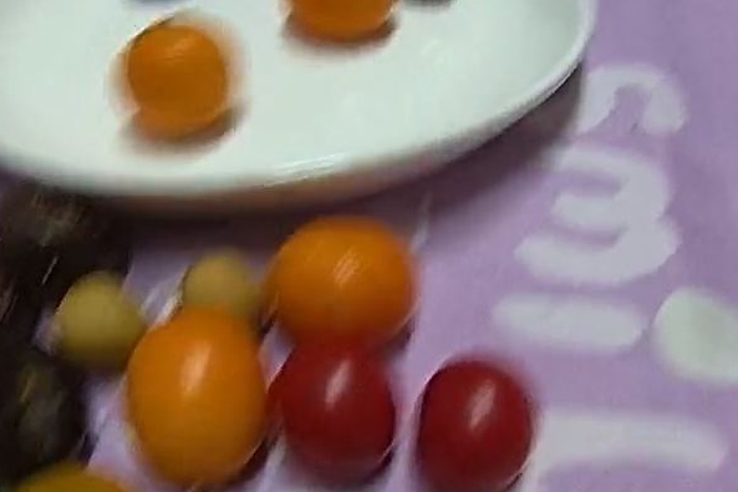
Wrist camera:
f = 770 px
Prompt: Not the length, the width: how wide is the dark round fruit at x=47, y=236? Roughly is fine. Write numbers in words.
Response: Thirty-five millimetres.

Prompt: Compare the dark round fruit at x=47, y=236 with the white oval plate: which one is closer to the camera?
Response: The dark round fruit.

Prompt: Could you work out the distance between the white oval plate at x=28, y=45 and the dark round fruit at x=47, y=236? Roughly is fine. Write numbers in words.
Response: One hundred forty-two millimetres.

